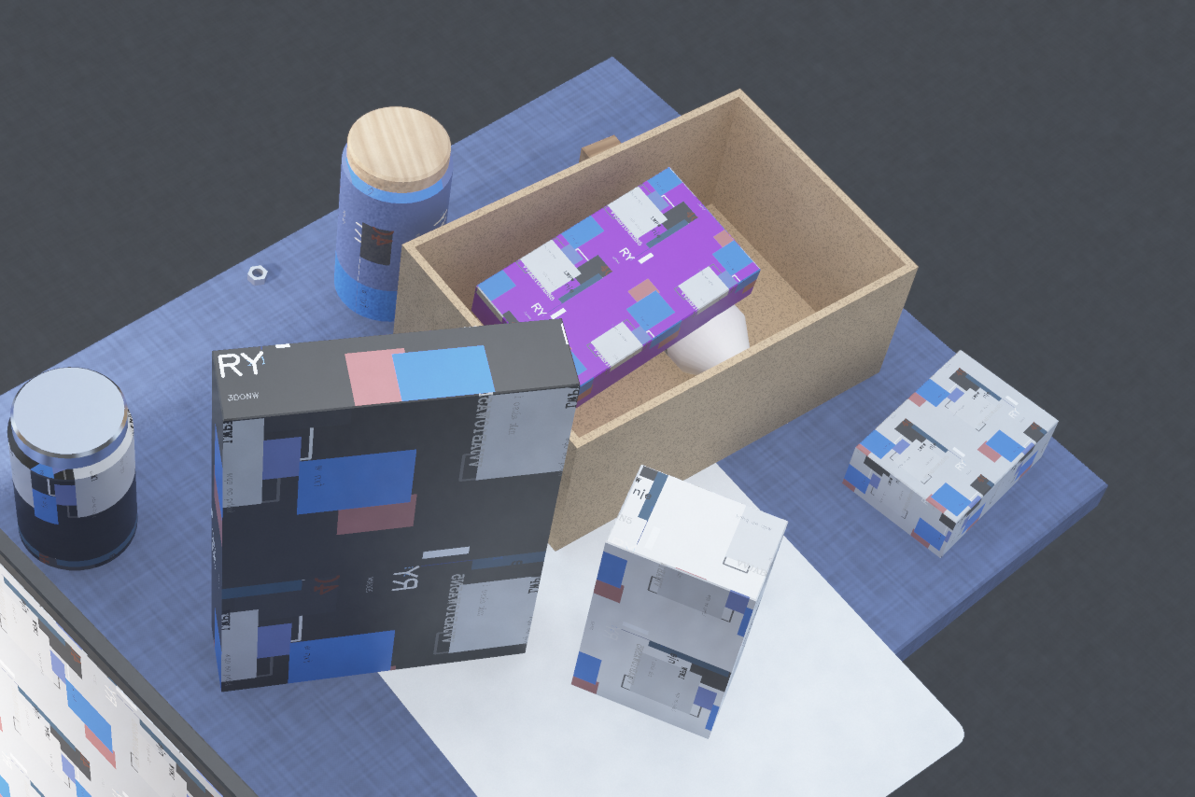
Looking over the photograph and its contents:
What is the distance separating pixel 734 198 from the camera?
175.4 centimetres

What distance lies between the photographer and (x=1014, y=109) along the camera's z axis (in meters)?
2.816

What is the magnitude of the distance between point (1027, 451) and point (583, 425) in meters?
0.313

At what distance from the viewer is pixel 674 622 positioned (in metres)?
1.412

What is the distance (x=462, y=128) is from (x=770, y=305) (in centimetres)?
101.8

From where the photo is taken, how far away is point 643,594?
1402 mm

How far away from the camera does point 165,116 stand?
2624 mm

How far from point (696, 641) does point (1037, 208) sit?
142.8 centimetres

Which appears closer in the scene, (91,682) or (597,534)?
(91,682)

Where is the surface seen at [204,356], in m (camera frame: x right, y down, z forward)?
(-0.278, -0.029, 1.632)

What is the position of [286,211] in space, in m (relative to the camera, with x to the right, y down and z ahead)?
(-0.346, -0.208, 2.561)

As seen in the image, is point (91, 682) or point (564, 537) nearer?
point (91, 682)

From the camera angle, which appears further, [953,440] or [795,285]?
[795,285]

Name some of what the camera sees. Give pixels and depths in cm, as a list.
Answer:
- box (625,281): 159.7 cm

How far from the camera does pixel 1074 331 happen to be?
2.607m

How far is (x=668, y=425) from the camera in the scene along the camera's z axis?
5.050 feet

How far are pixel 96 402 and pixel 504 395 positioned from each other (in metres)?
0.304

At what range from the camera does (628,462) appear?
154.2cm
